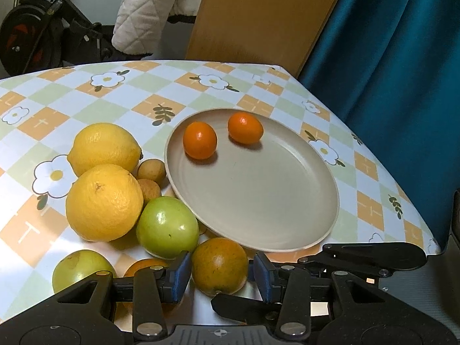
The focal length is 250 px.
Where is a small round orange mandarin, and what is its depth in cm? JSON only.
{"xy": [200, 140], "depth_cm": 24.1}
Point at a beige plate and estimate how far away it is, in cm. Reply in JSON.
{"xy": [269, 196], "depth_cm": 25.8}
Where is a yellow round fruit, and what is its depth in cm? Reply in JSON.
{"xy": [104, 201], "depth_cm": 14.4}
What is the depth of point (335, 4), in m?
0.413
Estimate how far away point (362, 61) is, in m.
0.460
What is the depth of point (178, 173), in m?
0.234
